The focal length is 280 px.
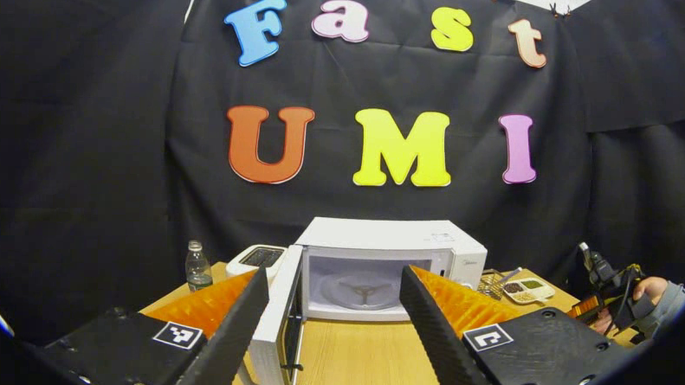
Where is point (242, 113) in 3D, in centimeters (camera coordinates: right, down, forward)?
(-35.0, -30.2, 88.0)

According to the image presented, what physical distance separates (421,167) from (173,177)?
34.39 inches

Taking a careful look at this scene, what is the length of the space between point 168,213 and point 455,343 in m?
1.014

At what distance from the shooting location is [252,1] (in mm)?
855

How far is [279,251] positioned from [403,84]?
2.442ft

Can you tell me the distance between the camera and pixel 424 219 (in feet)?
2.998

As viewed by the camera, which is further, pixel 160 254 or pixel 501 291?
pixel 160 254

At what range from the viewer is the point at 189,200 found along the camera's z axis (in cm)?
88.8

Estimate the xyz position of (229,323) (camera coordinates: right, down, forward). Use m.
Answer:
(-0.042, 0.058, 0.088)

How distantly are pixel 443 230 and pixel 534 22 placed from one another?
1.160 meters

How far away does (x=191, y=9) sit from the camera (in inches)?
31.13

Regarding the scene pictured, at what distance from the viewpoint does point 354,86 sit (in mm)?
897

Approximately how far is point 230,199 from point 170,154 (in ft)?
0.958

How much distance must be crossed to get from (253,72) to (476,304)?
1032 millimetres

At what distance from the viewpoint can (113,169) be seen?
2.092 ft

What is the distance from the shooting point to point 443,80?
0.883 m

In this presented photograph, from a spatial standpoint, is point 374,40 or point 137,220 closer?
point 137,220

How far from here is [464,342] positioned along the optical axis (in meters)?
0.076

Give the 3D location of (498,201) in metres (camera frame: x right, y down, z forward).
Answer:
(0.558, 0.055, 0.887)

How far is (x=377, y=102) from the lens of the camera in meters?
0.899
